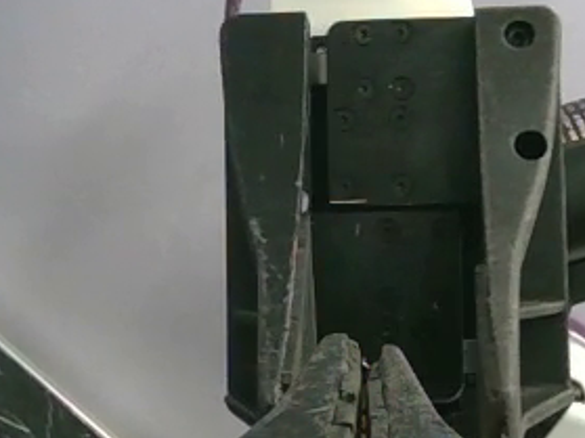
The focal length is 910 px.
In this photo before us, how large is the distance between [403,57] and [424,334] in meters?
0.073

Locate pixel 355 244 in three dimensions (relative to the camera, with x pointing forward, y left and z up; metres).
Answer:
(0.237, -0.017, -0.007)

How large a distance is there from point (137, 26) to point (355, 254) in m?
0.469

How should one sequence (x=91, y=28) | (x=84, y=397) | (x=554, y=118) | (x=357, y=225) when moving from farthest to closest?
1. (x=84, y=397)
2. (x=91, y=28)
3. (x=357, y=225)
4. (x=554, y=118)

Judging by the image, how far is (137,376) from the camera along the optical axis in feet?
2.545

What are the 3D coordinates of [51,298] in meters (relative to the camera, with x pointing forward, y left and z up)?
(0.754, 0.193, -0.065)

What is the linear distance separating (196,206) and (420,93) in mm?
489

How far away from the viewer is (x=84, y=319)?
0.760 meters

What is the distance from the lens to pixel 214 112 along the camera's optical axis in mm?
683

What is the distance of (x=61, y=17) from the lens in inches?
26.21

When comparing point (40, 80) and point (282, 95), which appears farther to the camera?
point (40, 80)

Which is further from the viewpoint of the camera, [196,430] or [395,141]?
[196,430]

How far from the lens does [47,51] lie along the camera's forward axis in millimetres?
677

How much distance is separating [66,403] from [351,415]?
0.668 meters

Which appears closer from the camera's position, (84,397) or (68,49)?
(68,49)

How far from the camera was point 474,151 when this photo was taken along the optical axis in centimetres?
23.4

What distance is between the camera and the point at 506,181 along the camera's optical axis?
200mm

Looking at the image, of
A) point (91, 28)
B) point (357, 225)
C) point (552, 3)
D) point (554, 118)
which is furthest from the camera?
point (91, 28)

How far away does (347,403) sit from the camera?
11.3 cm

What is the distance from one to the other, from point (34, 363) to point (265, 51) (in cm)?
57.8

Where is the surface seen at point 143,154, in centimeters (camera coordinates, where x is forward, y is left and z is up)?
(70.1, 11.0, 4.9)

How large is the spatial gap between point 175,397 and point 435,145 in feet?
1.928

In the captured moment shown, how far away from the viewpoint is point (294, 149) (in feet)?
0.704
